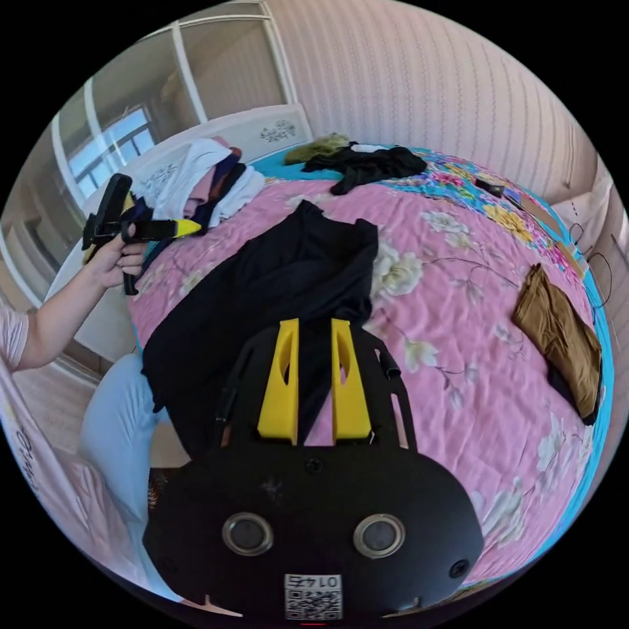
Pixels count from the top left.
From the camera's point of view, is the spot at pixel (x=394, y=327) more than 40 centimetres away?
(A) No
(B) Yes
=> A
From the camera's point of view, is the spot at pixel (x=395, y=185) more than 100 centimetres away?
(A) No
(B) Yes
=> A
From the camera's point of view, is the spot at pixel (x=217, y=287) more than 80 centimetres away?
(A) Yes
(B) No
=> B
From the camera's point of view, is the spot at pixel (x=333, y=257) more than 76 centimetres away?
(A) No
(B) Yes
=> A
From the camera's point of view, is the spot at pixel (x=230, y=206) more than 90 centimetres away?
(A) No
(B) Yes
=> A
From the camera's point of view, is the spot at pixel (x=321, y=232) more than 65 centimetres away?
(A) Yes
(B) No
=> B
